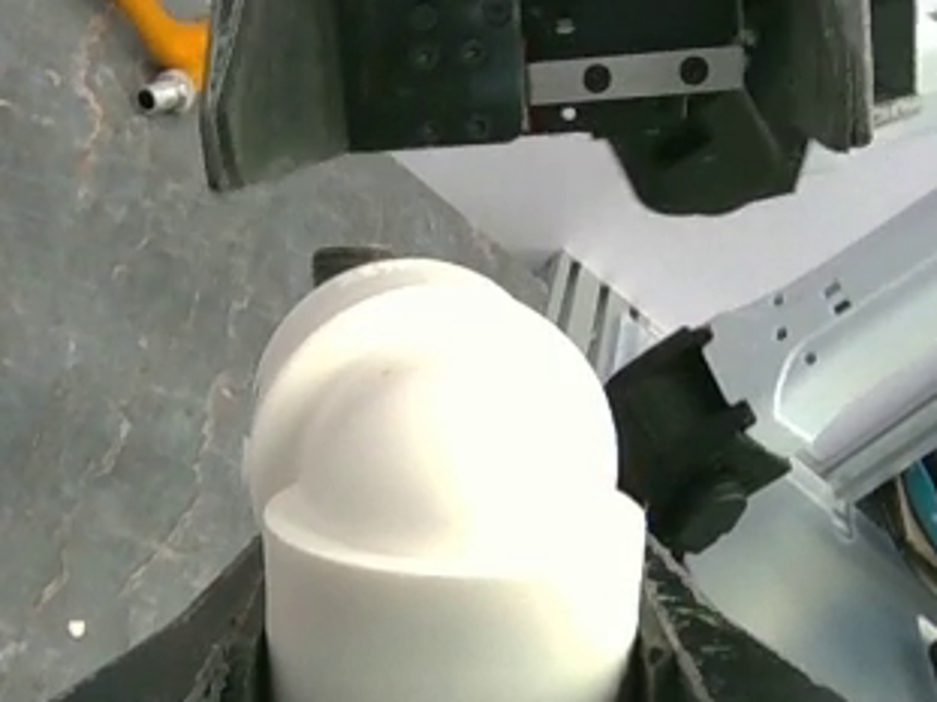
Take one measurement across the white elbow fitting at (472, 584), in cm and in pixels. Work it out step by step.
Real span ≈ 3.4 cm
Endpoints: (267, 601), (639, 572)
Apparent span = √((639 − 267)² + (601 − 572)²) = 373 px
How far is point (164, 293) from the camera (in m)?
0.575
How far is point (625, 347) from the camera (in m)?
0.857
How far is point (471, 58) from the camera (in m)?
0.241
